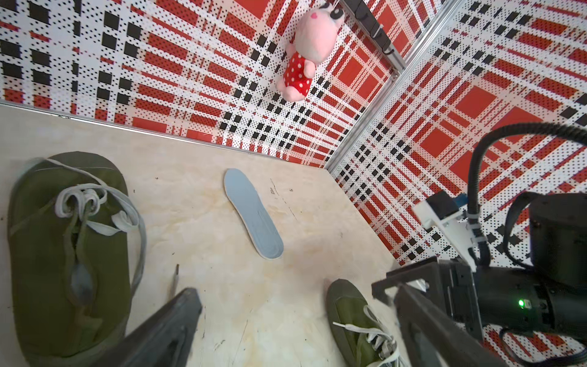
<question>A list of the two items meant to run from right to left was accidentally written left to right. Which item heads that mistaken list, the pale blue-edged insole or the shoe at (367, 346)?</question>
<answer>the pale blue-edged insole</answer>
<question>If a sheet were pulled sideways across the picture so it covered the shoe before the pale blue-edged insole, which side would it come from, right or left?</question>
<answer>right</answer>
